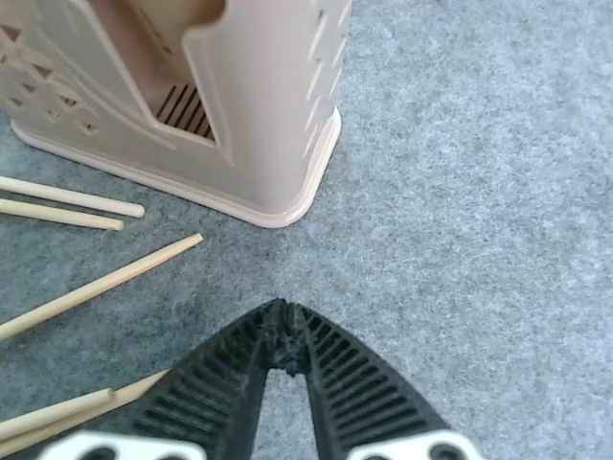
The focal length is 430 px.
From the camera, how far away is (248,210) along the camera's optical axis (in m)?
0.179

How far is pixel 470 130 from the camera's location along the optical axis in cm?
20.1

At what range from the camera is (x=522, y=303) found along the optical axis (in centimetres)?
17.4

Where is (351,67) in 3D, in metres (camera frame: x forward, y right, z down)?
(0.213, 0.024, -0.077)

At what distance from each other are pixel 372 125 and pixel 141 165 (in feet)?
0.337

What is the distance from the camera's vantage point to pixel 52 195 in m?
0.184

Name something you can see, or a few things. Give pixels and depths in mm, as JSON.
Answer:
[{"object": "basket", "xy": [278, 125], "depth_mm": 121}]

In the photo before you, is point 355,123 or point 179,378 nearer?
point 179,378

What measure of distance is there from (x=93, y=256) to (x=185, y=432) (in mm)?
121

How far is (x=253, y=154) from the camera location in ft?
0.438

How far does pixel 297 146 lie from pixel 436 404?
0.107m

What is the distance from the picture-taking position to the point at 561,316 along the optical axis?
0.564 feet

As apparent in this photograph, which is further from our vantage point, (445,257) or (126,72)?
(445,257)

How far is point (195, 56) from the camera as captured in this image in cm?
9.7

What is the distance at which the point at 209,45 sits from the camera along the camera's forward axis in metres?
0.092

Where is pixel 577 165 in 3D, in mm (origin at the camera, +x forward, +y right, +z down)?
(196, 123, -27)

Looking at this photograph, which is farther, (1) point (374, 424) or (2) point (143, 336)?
(2) point (143, 336)

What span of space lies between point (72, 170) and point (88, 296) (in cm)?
5.9
